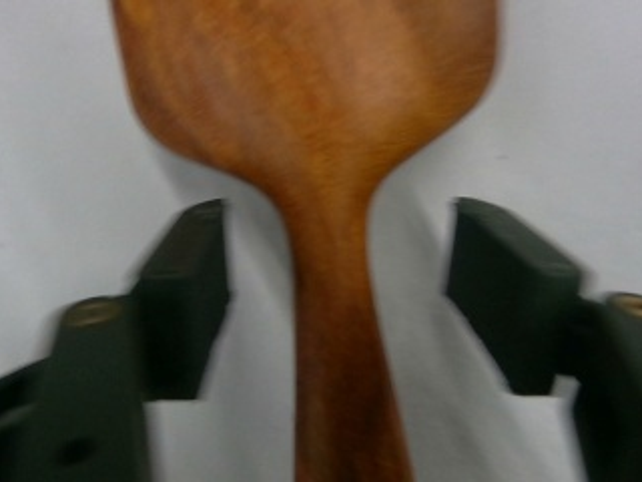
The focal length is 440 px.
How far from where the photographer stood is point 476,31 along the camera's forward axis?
96mm

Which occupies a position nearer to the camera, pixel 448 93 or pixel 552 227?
pixel 448 93

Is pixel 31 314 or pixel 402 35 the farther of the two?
pixel 31 314

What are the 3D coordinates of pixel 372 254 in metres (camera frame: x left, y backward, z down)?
(-0.014, -0.120, 0.004)

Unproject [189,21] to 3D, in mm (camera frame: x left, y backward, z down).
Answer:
(29, -94, -48)

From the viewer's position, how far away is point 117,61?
0.127 m

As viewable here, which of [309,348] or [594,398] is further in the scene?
[309,348]

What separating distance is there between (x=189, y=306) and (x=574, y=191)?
0.105m

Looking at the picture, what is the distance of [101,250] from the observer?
123 millimetres

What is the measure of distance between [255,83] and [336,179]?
0.028 meters

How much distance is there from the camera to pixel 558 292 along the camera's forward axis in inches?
2.73

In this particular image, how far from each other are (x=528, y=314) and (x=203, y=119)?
0.076 metres

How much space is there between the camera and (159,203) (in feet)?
0.405

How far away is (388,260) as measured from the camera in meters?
0.120

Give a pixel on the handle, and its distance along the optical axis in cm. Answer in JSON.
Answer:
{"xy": [336, 332], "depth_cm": 9.3}

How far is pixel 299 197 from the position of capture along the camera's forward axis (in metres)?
0.097

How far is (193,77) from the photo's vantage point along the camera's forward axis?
0.096 m

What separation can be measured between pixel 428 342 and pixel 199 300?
2.70 inches
